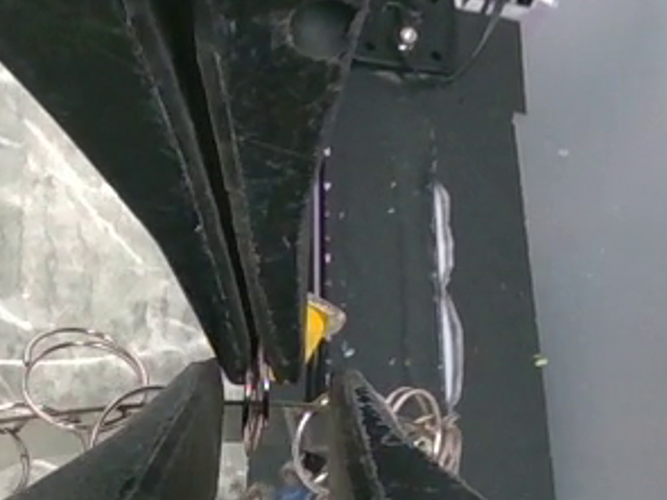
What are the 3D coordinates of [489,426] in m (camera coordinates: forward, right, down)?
(0.443, 0.078, 0.089)

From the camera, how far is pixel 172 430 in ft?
0.365

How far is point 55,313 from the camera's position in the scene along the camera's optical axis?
1.341 feet

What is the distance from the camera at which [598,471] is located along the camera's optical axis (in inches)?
17.78

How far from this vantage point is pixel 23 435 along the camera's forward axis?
15.16 inches

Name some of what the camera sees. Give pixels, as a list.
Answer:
- yellow tag [315, 329]

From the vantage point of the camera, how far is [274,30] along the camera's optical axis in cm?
9.1

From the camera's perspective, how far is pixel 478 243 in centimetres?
48.2

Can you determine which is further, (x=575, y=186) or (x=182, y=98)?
(x=575, y=186)

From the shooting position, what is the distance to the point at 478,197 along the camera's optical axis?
49.3 cm

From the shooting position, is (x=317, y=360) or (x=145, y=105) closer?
(x=145, y=105)

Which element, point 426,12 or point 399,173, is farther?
point 426,12

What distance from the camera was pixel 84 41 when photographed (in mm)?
89

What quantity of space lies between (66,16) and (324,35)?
26mm

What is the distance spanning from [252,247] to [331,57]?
0.112 ft

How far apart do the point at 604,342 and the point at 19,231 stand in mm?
309

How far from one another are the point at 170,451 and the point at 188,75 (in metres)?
0.044

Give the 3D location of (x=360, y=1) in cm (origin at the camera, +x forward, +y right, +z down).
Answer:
(8.9, 0.3, -2.5)
